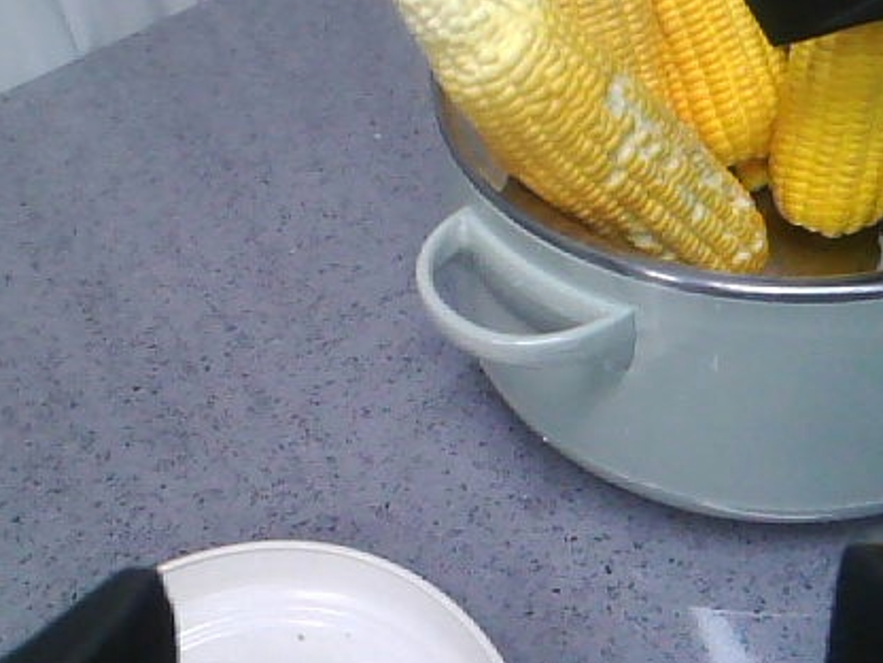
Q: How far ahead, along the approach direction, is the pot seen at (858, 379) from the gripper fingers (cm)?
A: 17.2 centimeters
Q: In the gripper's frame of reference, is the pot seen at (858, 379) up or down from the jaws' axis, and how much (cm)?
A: down: 4.3 centimeters
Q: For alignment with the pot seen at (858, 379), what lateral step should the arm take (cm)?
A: right: 10.4 centimeters
